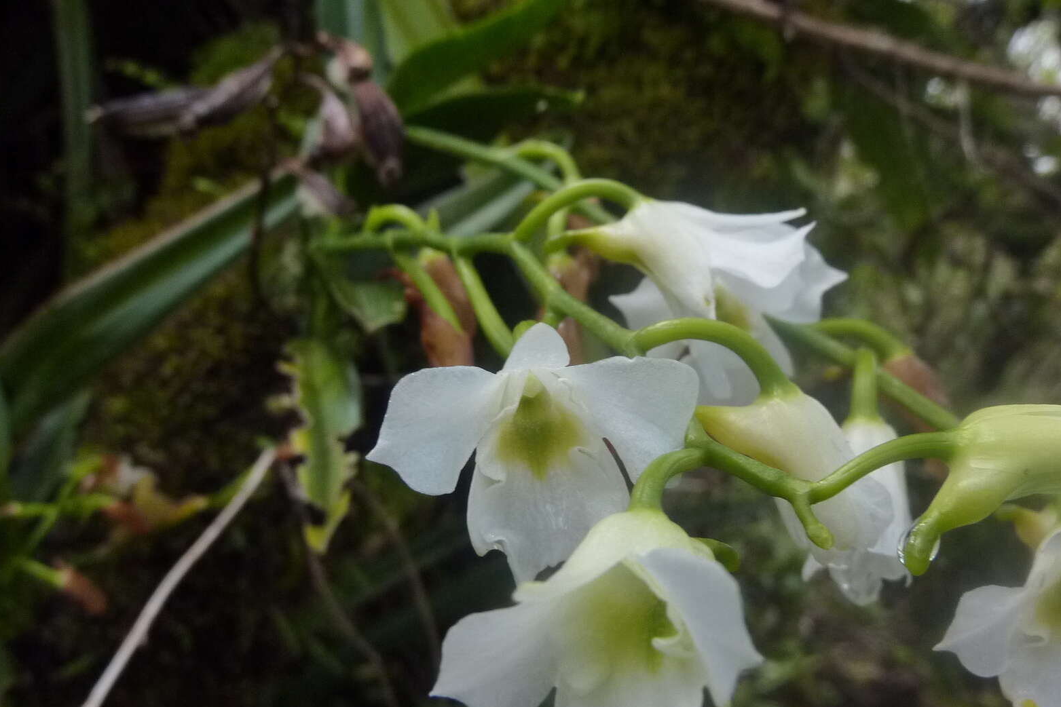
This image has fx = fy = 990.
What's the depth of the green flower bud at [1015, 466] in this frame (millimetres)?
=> 106mm
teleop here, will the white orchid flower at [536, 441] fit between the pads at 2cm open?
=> No
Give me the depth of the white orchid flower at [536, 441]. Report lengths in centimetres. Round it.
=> 12cm
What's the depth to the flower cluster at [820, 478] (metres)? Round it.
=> 0.12m
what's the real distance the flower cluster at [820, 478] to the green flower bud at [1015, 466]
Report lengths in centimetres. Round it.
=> 2cm
